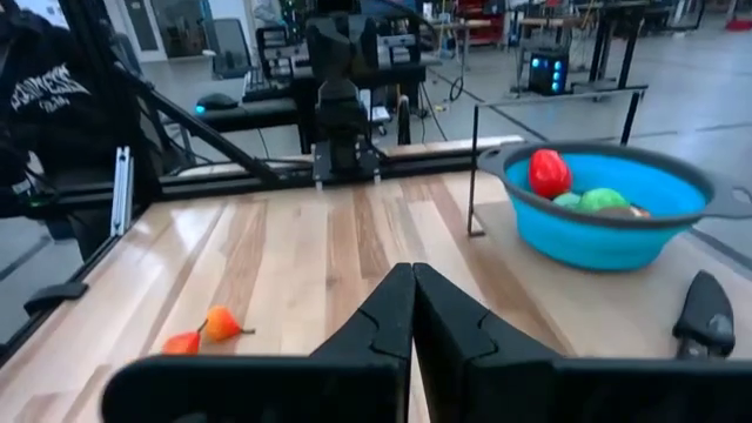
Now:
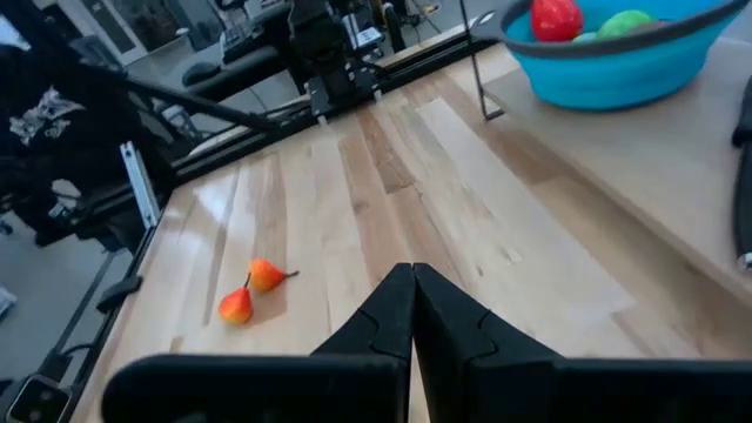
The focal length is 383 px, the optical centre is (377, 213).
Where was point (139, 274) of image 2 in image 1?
[85, 281]
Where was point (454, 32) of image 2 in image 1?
[459, 145]
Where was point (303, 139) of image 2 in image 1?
[296, 197]
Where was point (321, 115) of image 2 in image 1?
[319, 181]
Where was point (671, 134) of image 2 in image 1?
[625, 307]
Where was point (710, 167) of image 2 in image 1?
[652, 348]
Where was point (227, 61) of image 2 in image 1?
[245, 100]
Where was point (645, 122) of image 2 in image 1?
[606, 289]
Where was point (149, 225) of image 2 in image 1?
[115, 232]
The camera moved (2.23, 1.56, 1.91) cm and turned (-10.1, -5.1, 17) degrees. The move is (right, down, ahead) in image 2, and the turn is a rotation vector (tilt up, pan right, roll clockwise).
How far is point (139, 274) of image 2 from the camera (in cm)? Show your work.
Same point in image 1: (85, 281)
Lens distortion: small
Without the rotation = (85, 281) rotated by (10.1, 5.1, -17) degrees = (163, 282)
Shift in x = 163 - 139 = 24 px
Pixels from centre = 163 - 377 = -214 px
Depth = (focal length × move right - pixels from centre × move ahead) / shift = (383 × 2.23 - (-214) × 1.91) / 24 = (854.09 - (-408.74)) / 24 = 1262.83 / 24 = 52.6 cm
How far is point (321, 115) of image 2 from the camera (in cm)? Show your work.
Same point in image 1: (319, 181)
Lens distortion: small
Without the rotation = (319, 181) rotated by (10.1, 5.1, -17) degrees = (335, 127)
Shift in x = 335 - 321 = 14 px
Pixels from centre = 335 - 377 = -42 px
Depth = (focal length × move right - pixels from centre × move ahead) / shift = (383 × 2.23 - (-42) × 1.91) / 14 = (854.09 - (-80.22)) / 14 = 934.31 / 14 = 66.7 cm
